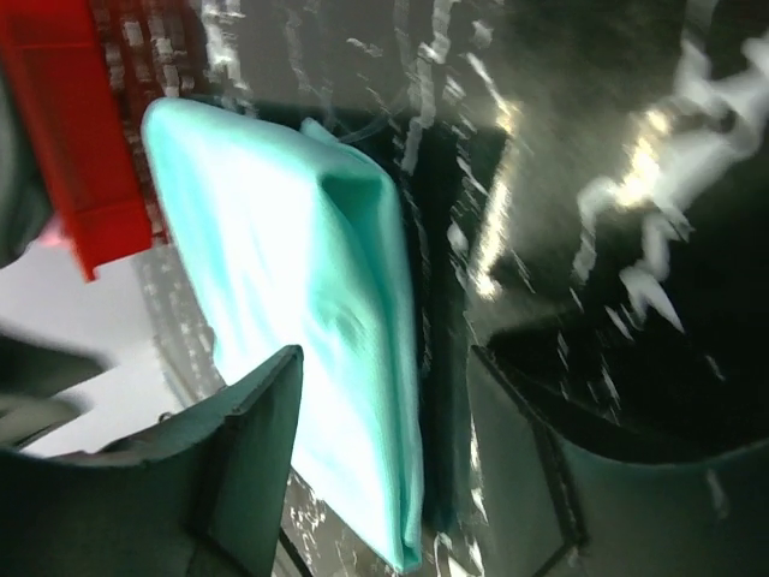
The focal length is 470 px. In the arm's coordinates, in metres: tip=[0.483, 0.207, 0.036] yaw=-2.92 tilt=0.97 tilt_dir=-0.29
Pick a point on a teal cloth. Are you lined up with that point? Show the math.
Teal cloth: pixel (284, 215)
Going straight down, the gripper lands at: (400, 347)
Gap right in the picture ≈ -0.041 m
Gap up in the picture ≈ 0.038 m
Picture right, in the arm's axes = (cos(yaw), sin(yaw)) = (cos(-2.92), sin(-2.92)) = (-0.976, -0.220)
Picture up, in the arm's axes = (-sin(yaw), cos(yaw)) = (0.220, -0.976)
Move = gap right * picture right + gap up * picture up = -0.041 * (-0.976, -0.220) + 0.038 * (0.220, -0.976) = (0.048, -0.028) m
Goal = tip + move = (0.483, 0.207) + (0.048, -0.028) = (0.531, 0.179) m
Distance to move = sqrt(0.048^2 + (-0.028)^2) = 0.056 m
Lined up (within 0.02 m)? 0.056 >= 0.02, so no
